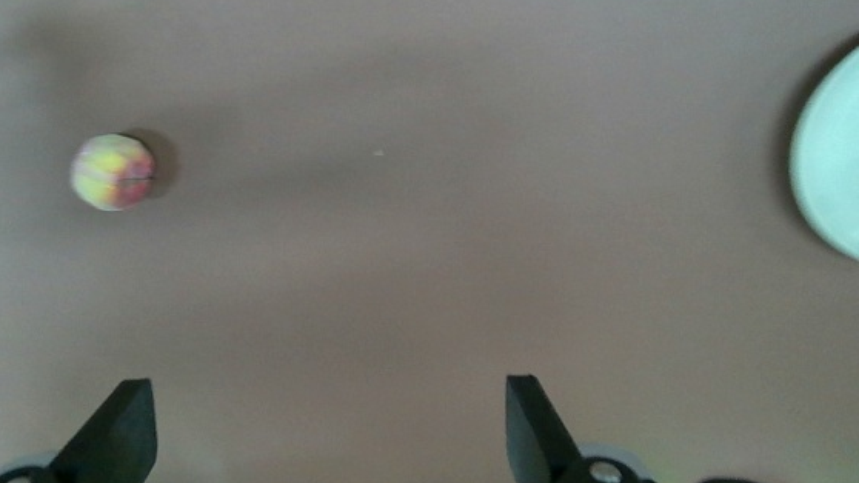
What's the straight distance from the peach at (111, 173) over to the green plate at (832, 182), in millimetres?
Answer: roughly 660 mm
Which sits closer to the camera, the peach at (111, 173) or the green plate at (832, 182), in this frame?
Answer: That would be the green plate.
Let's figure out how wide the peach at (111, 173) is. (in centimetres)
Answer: That'd be about 8.2 cm.
